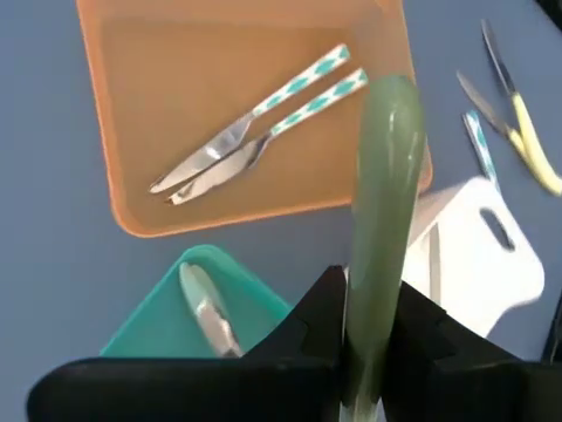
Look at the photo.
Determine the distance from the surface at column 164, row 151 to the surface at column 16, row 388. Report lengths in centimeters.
19.4 cm.

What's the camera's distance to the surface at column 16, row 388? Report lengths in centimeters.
27.2 cm.

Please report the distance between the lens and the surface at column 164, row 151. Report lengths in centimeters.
31.6 cm.

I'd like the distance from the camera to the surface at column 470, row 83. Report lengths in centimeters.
44.0 cm.

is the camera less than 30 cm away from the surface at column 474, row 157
Nope.

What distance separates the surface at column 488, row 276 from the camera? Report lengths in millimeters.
388 mm.

